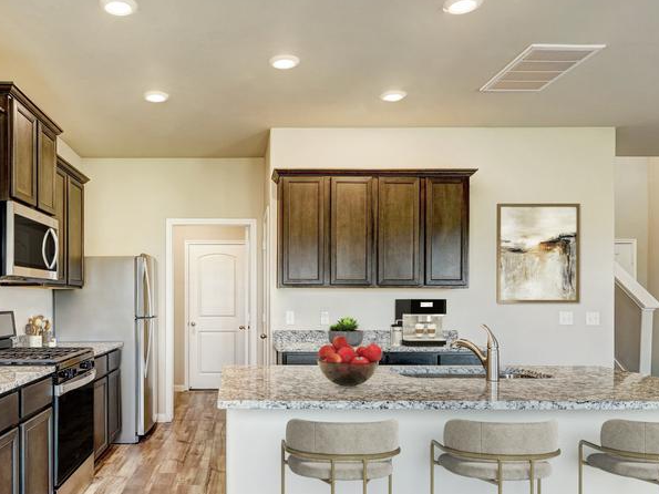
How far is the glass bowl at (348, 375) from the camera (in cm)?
244.3
